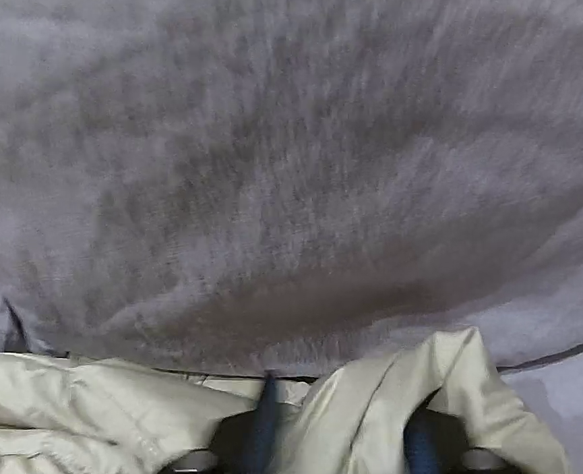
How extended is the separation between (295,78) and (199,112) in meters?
0.027

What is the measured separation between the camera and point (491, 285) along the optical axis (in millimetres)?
143

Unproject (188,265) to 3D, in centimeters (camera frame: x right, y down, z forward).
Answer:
(-3.5, 0.9, 13.9)

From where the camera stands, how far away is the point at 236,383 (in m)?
0.185

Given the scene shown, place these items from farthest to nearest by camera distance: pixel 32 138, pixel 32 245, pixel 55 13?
1. pixel 32 245
2. pixel 32 138
3. pixel 55 13

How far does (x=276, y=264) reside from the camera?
0.137 meters

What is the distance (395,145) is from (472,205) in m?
0.033

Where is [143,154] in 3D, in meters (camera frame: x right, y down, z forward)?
(-0.043, -0.025, 0.114)

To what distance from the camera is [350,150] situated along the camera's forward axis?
0.366 feet

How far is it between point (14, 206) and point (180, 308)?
0.257 feet

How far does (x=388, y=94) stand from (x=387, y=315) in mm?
87

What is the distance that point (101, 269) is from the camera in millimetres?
146

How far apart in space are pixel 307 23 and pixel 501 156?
0.067m

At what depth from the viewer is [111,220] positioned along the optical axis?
130 millimetres

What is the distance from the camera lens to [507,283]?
5.60 inches

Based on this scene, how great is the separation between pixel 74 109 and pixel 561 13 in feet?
0.469

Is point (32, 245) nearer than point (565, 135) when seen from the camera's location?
No

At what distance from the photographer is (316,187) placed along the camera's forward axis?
11.8cm

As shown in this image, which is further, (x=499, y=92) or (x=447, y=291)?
(x=447, y=291)

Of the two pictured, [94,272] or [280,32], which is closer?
[280,32]

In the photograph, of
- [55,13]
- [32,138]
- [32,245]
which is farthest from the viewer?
[32,245]

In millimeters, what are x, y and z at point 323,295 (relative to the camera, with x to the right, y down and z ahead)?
(11, 21, 147)

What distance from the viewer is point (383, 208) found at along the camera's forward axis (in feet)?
0.400
